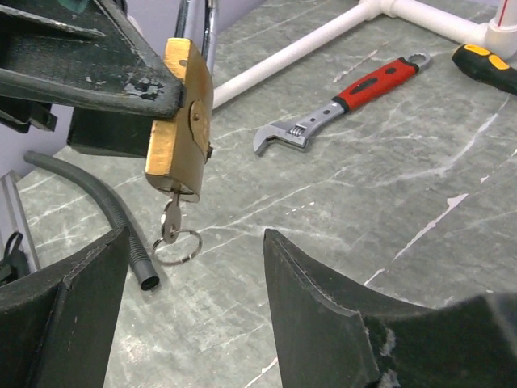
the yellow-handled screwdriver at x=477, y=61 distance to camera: 396 mm
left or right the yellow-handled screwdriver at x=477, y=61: right
